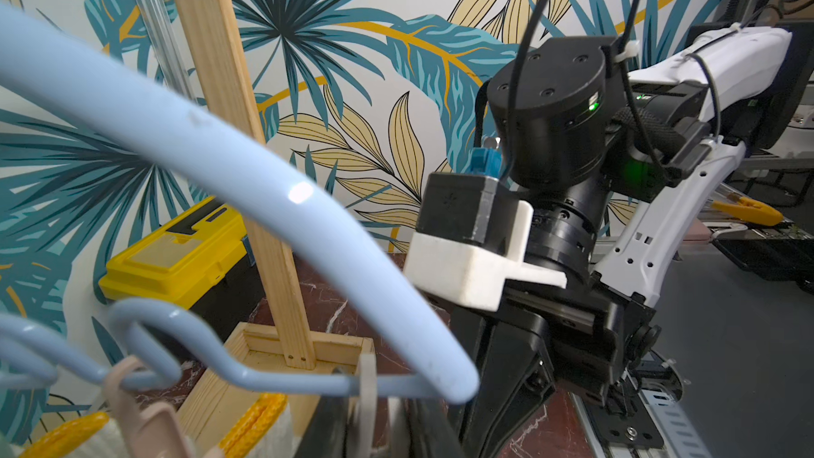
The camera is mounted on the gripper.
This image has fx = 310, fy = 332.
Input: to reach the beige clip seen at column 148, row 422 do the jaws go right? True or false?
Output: False.
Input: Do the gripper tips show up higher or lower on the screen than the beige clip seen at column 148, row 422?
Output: Higher.
